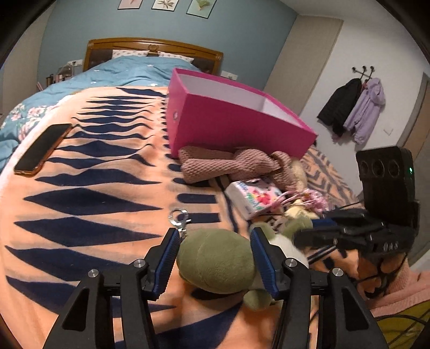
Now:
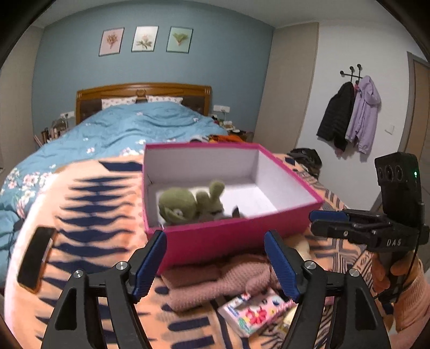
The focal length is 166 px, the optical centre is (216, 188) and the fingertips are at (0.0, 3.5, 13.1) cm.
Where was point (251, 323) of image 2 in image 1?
[258, 200]
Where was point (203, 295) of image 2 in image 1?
[216, 166]
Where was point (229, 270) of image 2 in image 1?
[241, 151]
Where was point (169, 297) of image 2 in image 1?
[181, 172]
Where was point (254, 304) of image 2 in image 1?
[260, 187]
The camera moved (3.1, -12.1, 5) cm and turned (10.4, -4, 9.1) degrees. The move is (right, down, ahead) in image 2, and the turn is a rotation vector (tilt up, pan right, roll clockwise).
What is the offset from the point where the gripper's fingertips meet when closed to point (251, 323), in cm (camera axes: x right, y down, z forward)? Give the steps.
Same point in image 1: (258, 200)
Lens distortion: too large to triangulate
Depth by eye ≈ 14.9 cm
Right of the camera ≈ 4.3 cm
Down from the camera ≈ 16.3 cm
From the fingertips = (right, down, depth) - fingertips = (4.3, 16.3, 14.9) - (0.0, 3.5, 13.1) = (4.3, 12.8, 1.8) cm
Between the fingers? no
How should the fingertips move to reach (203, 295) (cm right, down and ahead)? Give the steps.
Same point in image 1: (216, 166)
Lens distortion: too large to triangulate
Depth by eye ≈ 17.0 cm
Right of the camera ≈ -1.6 cm
Down from the camera ≈ 12.9 cm
From the fingertips = (right, down, depth) - fingertips = (-1.6, 12.9, 17.0) - (0.0, 3.5, 13.1) = (-1.6, 9.4, 3.9) cm
Between the fingers? no
